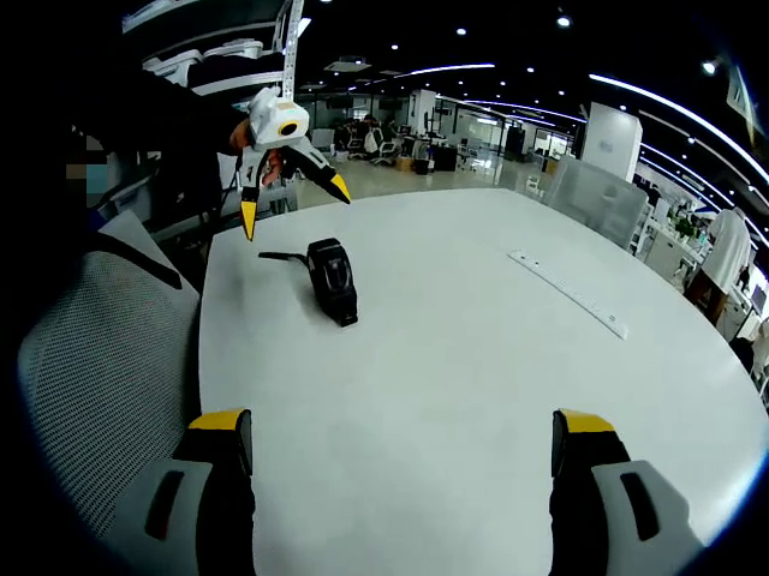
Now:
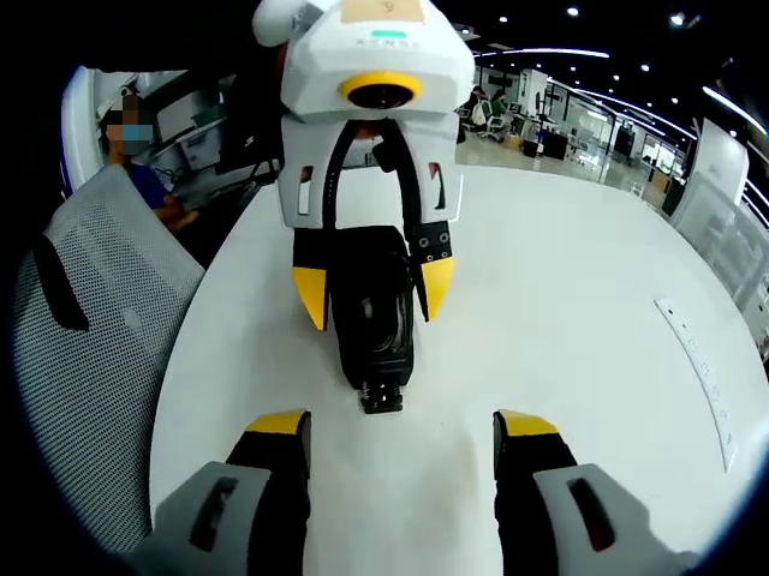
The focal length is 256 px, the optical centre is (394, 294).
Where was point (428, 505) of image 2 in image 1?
[384, 360]
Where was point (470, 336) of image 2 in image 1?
[381, 290]
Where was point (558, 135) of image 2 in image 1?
[447, 148]
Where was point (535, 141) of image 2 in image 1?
[425, 158]
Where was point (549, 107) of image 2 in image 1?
[438, 122]
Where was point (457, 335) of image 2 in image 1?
[374, 291]
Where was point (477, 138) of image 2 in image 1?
[371, 166]
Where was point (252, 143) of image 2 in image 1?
[183, 198]
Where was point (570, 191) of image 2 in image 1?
[444, 201]
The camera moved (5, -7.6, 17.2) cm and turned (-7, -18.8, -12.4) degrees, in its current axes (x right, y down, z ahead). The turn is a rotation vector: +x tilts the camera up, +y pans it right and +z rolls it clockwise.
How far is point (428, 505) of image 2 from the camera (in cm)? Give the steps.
Same point in image 1: (384, 360)
Lens distortion: too large to triangulate
Depth by eye ~ 10.9 cm
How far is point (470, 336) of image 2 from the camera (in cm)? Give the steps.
Same point in image 1: (381, 290)
Lens distortion: small
With the camera's turn undone = (381, 290) rotated by (7, 18.8, 12.4) degrees = (471, 264)
Disparity in y = 264 - 336 = -72 px
Pixels from centre = 264 - 294 = -30 px
Depth = (focal length * move down - pixels from centre * move ahead) / disparity = (256 * (-7.6) - (-30) * 17.2) / (-72) = (-1945.6 - (-516)) / (-72) = -1429.6 / (-72) = 19.9 cm
